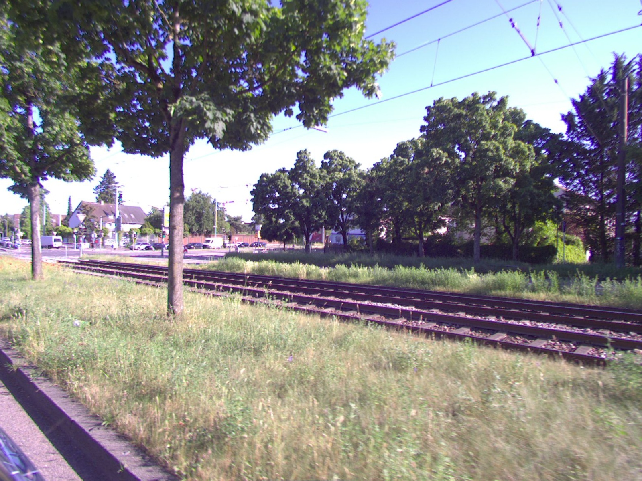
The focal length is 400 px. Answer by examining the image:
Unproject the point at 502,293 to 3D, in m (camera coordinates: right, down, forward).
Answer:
(5.03, 1.43, 11.19)

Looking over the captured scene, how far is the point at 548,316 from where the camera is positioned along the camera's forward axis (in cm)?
821

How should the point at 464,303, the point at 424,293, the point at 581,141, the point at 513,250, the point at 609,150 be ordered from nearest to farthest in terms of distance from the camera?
the point at 464,303 < the point at 424,293 < the point at 609,150 < the point at 581,141 < the point at 513,250

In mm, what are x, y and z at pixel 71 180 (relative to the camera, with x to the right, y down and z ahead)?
(-8807, -2075, 14023)

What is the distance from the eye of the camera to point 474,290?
1173cm

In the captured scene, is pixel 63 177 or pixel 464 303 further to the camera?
pixel 63 177

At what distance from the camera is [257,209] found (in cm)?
4418

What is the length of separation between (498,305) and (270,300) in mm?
6129

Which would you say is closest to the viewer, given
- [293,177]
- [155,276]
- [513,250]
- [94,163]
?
[94,163]

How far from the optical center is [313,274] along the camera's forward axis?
54.4ft

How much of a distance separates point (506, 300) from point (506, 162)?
1721 centimetres

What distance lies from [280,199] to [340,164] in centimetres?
1059

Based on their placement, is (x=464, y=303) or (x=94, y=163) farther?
(x=94, y=163)

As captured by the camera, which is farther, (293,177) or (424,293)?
(293,177)

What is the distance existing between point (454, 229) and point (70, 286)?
4109cm

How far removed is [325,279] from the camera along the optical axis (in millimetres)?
15712

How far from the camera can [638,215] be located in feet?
104

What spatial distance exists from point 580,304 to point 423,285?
14.3ft

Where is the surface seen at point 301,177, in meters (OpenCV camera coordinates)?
(-2.27, -6.95, 45.64)

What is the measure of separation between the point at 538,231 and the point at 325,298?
34.3 metres

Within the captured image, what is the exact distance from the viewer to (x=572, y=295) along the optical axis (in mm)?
10212

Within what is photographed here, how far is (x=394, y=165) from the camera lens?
135ft

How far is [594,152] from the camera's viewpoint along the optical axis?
33.0m
